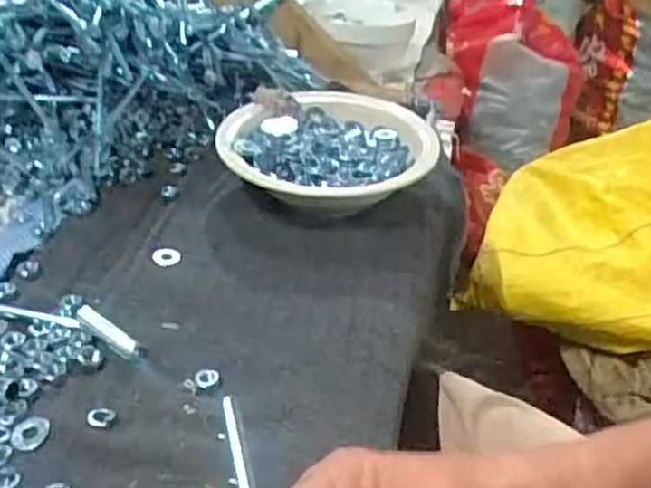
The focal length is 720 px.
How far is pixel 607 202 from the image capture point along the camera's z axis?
763 mm

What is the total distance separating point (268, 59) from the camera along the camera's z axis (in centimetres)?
68.4

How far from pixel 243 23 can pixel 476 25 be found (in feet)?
2.03

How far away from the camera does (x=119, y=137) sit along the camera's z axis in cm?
62.7

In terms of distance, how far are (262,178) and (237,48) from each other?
207 millimetres

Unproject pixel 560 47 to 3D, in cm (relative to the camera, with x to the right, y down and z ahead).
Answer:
(42.3, -35.4, 128.5)

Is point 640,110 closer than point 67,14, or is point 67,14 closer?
point 67,14

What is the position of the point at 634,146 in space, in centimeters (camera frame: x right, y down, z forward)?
(37.2, -11.8, 85.6)

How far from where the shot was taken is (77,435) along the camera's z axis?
367 millimetres

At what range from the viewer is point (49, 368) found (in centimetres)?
40.1

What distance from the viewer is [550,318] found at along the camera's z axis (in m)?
0.69

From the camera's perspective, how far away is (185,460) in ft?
1.17

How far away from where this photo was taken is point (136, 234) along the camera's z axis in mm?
521

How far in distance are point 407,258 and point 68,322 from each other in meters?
0.24

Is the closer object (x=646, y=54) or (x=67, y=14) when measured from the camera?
(x=67, y=14)

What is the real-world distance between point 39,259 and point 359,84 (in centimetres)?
40.3

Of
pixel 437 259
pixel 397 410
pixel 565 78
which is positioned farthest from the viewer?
pixel 565 78

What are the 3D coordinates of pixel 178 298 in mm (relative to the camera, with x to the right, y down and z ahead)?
(-94, 35, 463)

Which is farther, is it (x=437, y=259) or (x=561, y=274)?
(x=561, y=274)

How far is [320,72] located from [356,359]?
1.232 feet

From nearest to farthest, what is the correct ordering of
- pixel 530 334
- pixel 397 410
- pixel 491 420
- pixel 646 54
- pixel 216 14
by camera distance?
1. pixel 397 410
2. pixel 491 420
3. pixel 216 14
4. pixel 530 334
5. pixel 646 54

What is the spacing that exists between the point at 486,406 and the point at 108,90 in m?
0.41

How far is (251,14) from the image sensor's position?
2.184 ft
